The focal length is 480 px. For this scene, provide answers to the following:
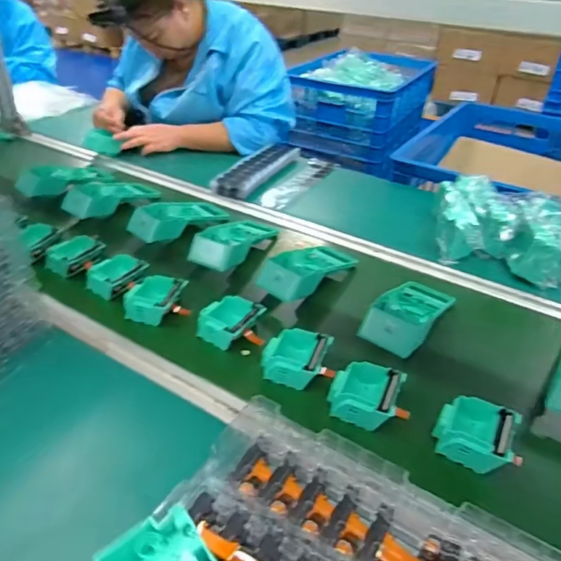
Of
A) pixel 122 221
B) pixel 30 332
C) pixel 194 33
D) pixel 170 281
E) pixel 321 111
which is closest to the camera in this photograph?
pixel 30 332

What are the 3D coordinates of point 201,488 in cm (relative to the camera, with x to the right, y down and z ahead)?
(-6.9, 18.2, 41.6)

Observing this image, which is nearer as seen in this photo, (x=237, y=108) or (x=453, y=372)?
(x=453, y=372)

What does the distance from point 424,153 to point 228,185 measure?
65.0cm

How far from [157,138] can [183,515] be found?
1.137 metres

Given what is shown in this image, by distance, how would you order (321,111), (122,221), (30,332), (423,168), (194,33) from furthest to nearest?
(321,111), (194,33), (423,168), (122,221), (30,332)

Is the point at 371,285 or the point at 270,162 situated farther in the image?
the point at 270,162

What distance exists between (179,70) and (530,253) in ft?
3.424

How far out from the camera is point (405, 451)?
0.671 metres

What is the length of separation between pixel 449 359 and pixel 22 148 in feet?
4.251

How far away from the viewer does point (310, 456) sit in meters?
0.456

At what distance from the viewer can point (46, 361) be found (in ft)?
2.134

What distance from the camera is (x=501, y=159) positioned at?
1.571 metres

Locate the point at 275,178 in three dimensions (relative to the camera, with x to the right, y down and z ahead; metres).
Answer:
(-0.012, -0.246, 1.148)

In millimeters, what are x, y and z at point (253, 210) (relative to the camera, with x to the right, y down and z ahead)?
(-59, -155, 1051)

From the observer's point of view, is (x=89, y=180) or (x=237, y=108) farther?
(x=237, y=108)

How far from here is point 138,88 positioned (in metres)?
1.362

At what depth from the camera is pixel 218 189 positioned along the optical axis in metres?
1.087

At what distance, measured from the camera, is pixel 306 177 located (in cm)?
117.6

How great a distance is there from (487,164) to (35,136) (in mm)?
1434

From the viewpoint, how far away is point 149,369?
62.5cm

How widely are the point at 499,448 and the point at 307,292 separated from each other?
1.212 feet

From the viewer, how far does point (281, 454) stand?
0.466 metres
